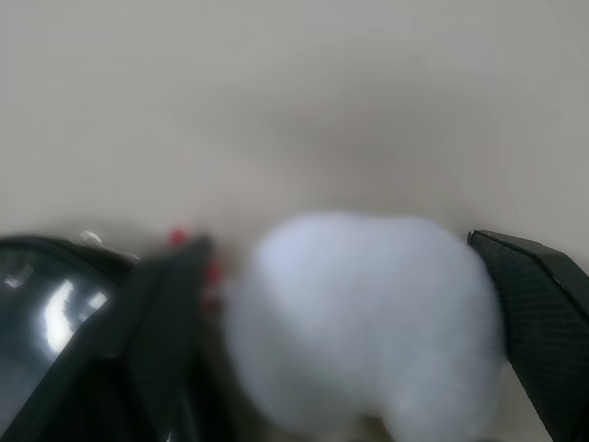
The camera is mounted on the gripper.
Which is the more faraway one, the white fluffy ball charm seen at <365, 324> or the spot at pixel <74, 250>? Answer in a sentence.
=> Of the white fluffy ball charm seen at <365, 324> and the spot at pixel <74, 250>, the one with the larger depth is the spot at pixel <74, 250>.
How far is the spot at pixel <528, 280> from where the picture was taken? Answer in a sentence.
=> In this image, the depth of the spot at pixel <528, 280> is roughly 7.5 cm.
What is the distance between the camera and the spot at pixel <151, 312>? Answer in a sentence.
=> The distance from the camera to the spot at pixel <151, 312> comes out to 6.6 cm.
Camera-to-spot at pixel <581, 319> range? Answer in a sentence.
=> The range from the camera to the spot at pixel <581, 319> is 6.2 cm.
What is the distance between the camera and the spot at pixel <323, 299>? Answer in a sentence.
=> From the viewpoint of this photo, the spot at pixel <323, 299> is 8.0 cm away.
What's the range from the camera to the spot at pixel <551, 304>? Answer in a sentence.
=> By my estimate, the spot at pixel <551, 304> is 6.9 cm from the camera.
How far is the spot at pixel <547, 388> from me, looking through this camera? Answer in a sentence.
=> In camera coordinates, the spot at pixel <547, 388> has a depth of 7.0 cm.
